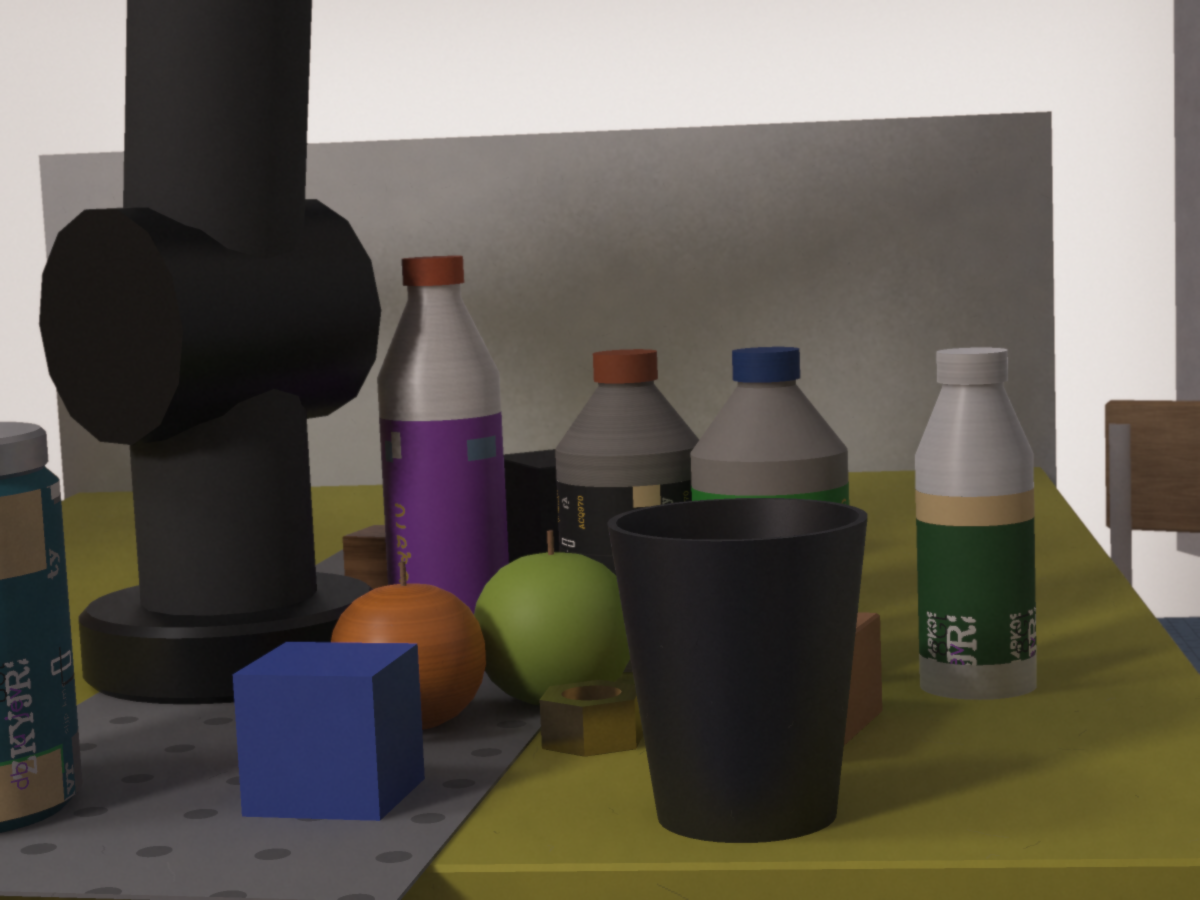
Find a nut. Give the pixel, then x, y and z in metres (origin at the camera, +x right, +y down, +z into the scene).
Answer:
(590, 718), at (-0.004, 0.106, 0.843)

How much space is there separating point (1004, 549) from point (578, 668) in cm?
18.6

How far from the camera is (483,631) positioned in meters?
0.90

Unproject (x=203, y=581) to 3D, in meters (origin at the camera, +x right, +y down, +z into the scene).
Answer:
(-0.180, 0.060, 0.968)

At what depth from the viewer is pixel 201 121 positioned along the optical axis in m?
0.93

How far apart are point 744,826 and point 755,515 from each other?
12.0cm

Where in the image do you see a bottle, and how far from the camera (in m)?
(975, 535), 0.898 m

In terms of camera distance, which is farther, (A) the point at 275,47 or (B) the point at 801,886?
(A) the point at 275,47

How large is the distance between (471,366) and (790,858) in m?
0.38

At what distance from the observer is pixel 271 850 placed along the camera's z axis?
737 millimetres

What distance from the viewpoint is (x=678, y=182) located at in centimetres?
156.8

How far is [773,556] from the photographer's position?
2.306 ft

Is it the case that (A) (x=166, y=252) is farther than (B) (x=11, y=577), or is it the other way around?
(A) (x=166, y=252)

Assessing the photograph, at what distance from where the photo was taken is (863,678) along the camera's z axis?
864 mm

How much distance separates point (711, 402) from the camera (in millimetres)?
1587

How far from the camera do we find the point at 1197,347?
239.33 inches

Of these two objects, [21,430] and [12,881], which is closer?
[12,881]

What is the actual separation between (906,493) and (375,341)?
572mm

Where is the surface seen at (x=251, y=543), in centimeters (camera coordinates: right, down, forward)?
(-15.9, 4.3, 97.0)
